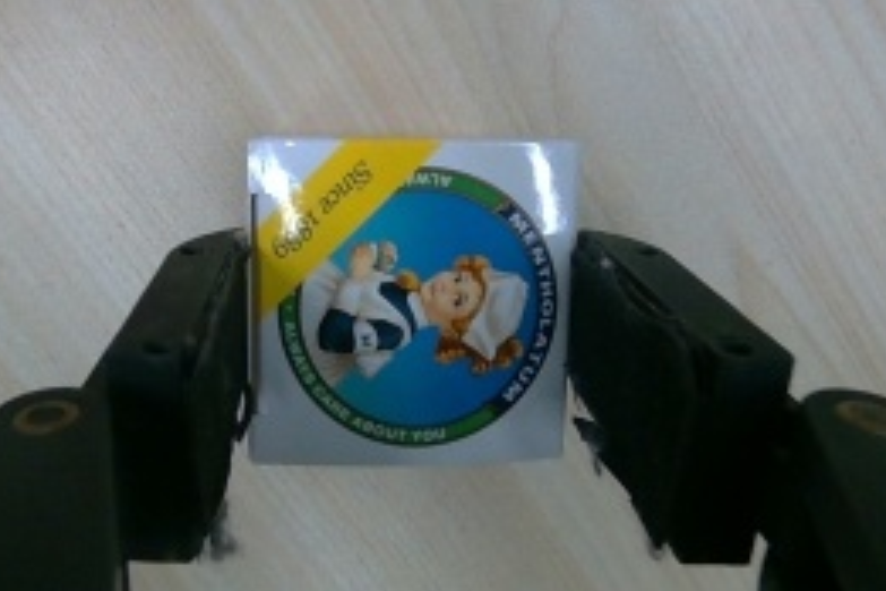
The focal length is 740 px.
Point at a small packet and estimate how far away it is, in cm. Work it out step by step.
Position in the image: (412, 232)
Opposite edges: (412, 140), (412, 463)
Apparent span = 463 - 140 = 323 px
Physical span ~ 4.7 cm
Distance from the camera = focal length * physical span / apparent span = 740 * 4.7 / 323 = 10.8 cm
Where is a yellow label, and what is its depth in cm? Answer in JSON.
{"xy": [368, 168], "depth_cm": 10.3}
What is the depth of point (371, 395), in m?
0.107
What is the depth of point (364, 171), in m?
0.104
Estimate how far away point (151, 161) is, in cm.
15.7
